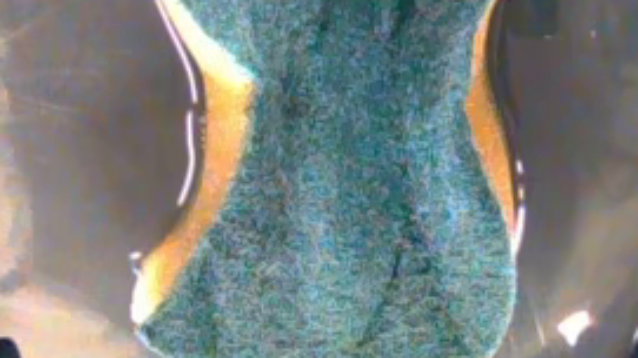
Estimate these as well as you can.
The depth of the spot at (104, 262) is 0.18 m.
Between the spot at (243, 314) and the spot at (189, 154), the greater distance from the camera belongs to the spot at (189, 154).
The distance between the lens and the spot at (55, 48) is 0.15 m.
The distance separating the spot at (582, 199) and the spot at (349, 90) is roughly 0.07 m.
